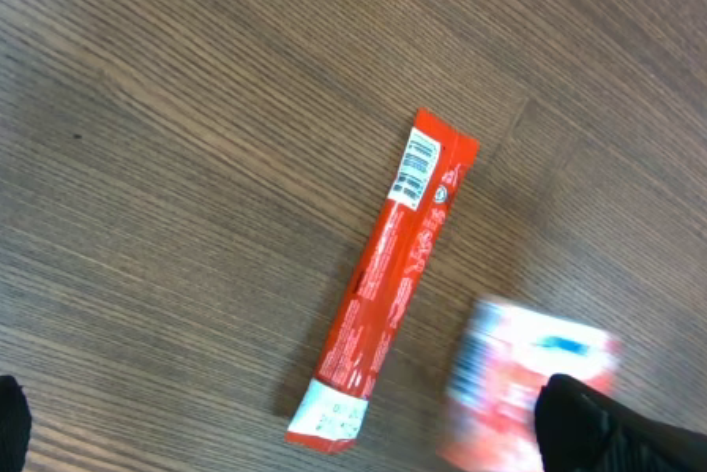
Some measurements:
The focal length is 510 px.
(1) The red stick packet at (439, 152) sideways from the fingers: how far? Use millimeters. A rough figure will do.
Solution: 69 mm to the right, more or less.
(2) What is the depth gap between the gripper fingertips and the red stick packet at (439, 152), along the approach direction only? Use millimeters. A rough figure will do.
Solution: The red stick packet at (439, 152): 148 mm.
